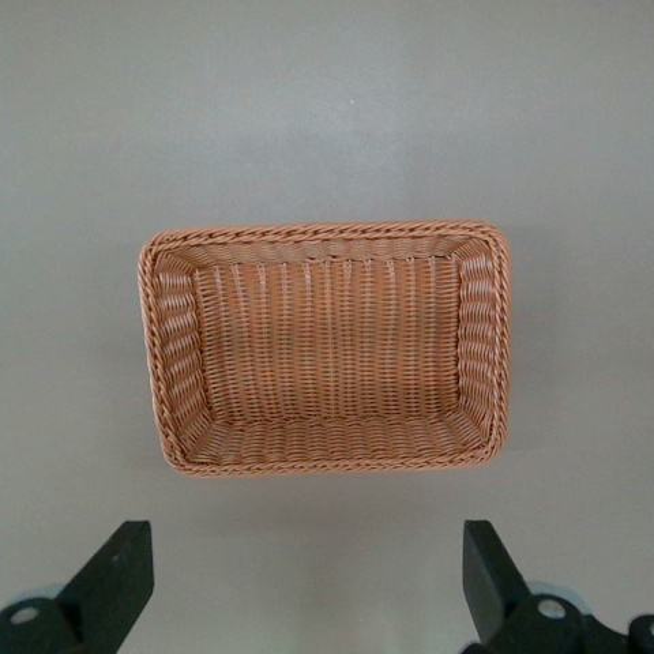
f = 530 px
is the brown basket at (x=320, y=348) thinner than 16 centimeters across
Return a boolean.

False

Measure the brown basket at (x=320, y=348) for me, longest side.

Roughly 33.8 centimeters

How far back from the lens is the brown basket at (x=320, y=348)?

Roughly 55.7 centimeters

